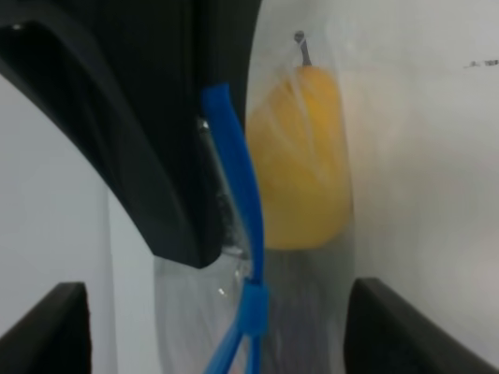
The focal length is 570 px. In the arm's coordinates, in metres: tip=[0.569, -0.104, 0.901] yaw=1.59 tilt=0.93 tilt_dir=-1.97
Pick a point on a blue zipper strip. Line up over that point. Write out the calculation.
Blue zipper strip: at (238, 189)
Spot straight below the gripper: (221, 320)
Error right in the picture: about 0.006 m
Error up in the picture: about 0.029 m
Picture right, in the arm's axes = (cos(yaw), sin(yaw)) = (cos(1.59), sin(1.59)) = (-0.019, 1.000)
Picture up, in the arm's axes = (-sin(yaw), cos(yaw)) = (-1.000, -0.019)
Move = error right * picture right + error up * picture up = 0.006 * (-0.019, 1.000) + 0.029 * (-1.000, -0.019) = (-0.029, 0.005) m
Target = tip + move = (0.569, -0.104) + (-0.029, 0.005) = (0.540, -0.099) m
Distance to move = sqrt((-0.029)^2 + 0.005^2) = 0.029 m
Lined up to begin with (within 0.02 m)? 0.029 >= 0.02, so no
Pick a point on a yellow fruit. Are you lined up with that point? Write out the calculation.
Yellow fruit: at (302, 169)
Spot straight below the gripper: (221, 320)
Error right in the picture: about -0.064 m (as if seen from straight overhead; perspective puts the point's pixel right of the landing spot)
Error up in the picture: about 0.026 m
Picture right, in the arm's axes = (cos(yaw), sin(yaw)) = (cos(1.59), sin(1.59)) = (-0.019, 1.000)
Picture up, in the arm's axes = (-sin(yaw), cos(yaw)) = (-1.000, -0.019)
Move = error right * picture right + error up * picture up = -0.064 * (-0.019, 1.000) + 0.026 * (-1.000, -0.019) = (-0.025, -0.064) m
Target = tip + move = (0.569, -0.104) + (-0.025, -0.064) = (0.544, -0.168) m
Distance to move = sqrt((-0.025)^2 + (-0.064)^2) = 0.069 m
Lined up (within 0.02 m)? 0.069 >= 0.02, so no
